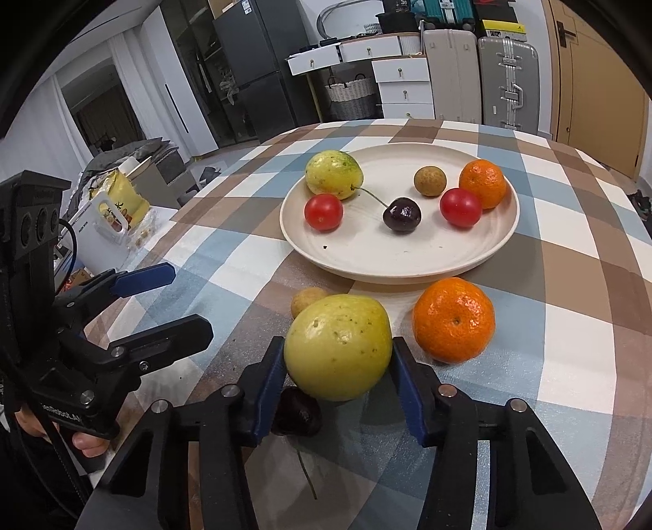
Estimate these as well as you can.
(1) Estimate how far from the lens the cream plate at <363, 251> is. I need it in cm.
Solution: 17.7 cm
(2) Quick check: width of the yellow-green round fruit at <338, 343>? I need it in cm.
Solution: 4.5 cm
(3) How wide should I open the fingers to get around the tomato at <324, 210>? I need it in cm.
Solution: 3.0 cm
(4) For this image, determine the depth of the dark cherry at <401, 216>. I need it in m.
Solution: 0.166 m
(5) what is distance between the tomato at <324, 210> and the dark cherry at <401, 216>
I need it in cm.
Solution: 5.8 cm
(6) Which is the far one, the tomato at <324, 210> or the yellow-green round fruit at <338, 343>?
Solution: the tomato
